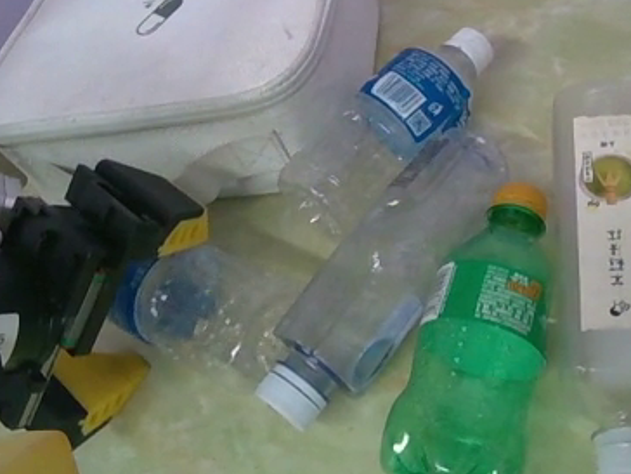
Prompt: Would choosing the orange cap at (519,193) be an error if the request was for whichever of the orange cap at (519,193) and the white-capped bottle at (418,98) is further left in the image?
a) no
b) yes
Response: b

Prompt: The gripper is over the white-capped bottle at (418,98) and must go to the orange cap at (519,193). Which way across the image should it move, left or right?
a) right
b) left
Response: a

